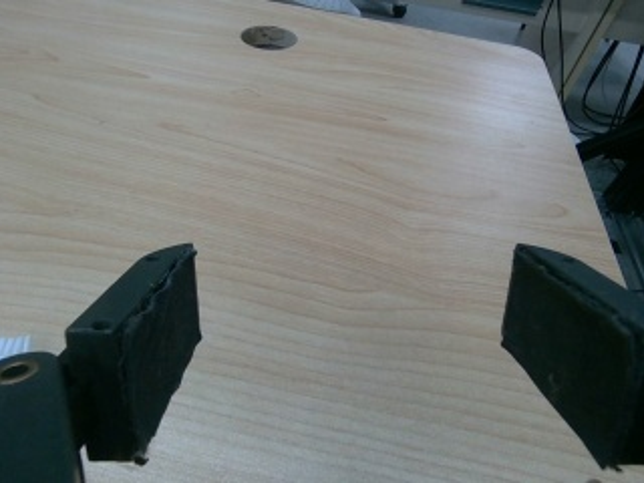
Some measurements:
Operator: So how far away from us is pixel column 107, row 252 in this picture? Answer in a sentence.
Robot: The depth of pixel column 107, row 252 is 203 millimeters.
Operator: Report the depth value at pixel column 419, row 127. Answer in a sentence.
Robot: Pixel column 419, row 127 sits 306 millimeters from the camera.
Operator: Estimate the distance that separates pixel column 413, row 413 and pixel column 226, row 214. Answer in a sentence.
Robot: The estimated distance from pixel column 226, row 214 to pixel column 413, row 413 is 132 millimeters.
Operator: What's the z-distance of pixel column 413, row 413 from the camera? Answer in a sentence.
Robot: From where the picture was taken, pixel column 413, row 413 is about 167 millimeters away.
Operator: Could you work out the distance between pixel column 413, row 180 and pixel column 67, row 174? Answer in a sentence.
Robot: The distance from pixel column 413, row 180 to pixel column 67, row 174 is 197 millimeters.
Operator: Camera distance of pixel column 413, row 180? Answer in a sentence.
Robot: Pixel column 413, row 180 is at a depth of 265 millimeters.
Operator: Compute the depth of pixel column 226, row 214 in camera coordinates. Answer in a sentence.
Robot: From the viewpoint of this photo, pixel column 226, row 214 is 229 millimeters away.
